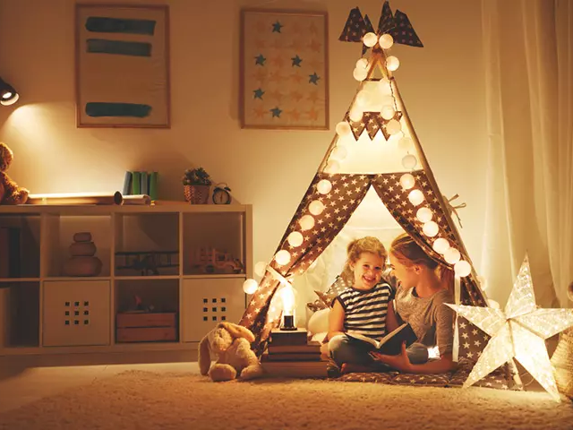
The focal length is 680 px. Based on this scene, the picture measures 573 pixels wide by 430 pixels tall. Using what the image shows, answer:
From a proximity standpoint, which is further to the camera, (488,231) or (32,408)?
(488,231)

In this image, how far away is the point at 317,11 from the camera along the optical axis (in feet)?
12.8

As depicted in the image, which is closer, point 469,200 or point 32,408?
point 32,408

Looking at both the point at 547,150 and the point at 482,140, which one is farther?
the point at 482,140

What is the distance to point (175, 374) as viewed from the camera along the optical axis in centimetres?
288

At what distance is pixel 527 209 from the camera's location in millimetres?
3540

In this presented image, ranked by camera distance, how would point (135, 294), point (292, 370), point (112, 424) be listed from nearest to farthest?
point (112, 424)
point (292, 370)
point (135, 294)

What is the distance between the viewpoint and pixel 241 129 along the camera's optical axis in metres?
3.85

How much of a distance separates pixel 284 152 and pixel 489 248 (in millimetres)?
1263

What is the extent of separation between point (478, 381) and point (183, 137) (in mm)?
2079

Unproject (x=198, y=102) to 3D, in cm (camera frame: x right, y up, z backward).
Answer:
(-50, 63, -384)

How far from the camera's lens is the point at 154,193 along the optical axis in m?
3.70

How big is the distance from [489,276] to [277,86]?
5.20ft

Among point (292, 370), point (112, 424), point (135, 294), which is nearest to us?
point (112, 424)

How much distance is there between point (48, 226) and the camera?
3.41 m

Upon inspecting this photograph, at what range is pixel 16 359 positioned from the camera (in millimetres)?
3238

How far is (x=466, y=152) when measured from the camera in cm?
396

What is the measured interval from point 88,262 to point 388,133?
5.30ft

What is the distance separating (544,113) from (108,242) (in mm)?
2375

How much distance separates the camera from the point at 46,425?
2103 millimetres

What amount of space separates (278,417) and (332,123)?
2117 mm

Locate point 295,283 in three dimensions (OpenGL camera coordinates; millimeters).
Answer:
(46, -338, -3357)

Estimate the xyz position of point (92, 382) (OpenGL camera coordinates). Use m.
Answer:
(-0.76, -0.66, -2.68)
